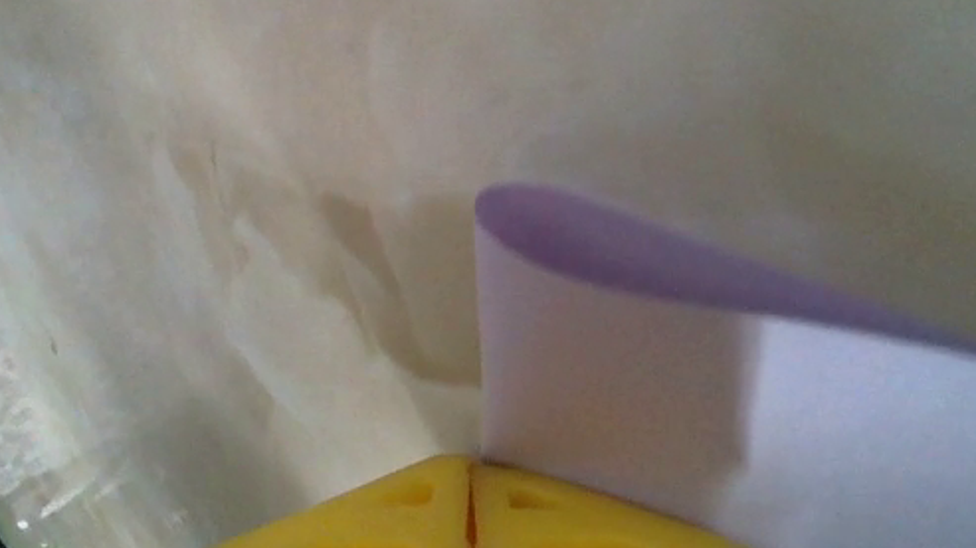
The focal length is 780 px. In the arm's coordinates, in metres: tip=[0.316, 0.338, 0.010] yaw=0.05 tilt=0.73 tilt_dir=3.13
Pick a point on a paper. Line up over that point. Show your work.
Paper: pixel (921, 479)
Where the gripper would land: (480, 490)
Offset right in the picture ≈ 0.042 m
Offset up in the picture ≈ 0.029 m
Picture right, in the arm's axes = (cos(yaw), sin(yaw)) = (cos(0.05), sin(0.05)) = (0.999, 0.050)
Picture up, in the arm's axes = (-sin(yaw), cos(yaw)) = (-0.050, 0.999)
Move = offset right × picture right + offset up × picture up = 0.042 × (0.999, 0.050) + 0.029 × (-0.050, 0.999) = (0.041, 0.031) m
New position = tip + move = (0.316, 0.338) + (0.041, 0.031) = (0.357, 0.369) m
Distance to move = √(0.041² + 0.031²) = 0.051 m
Lined up before the move (within 0.02 m)? 0.051 ≥ 0.02, so no
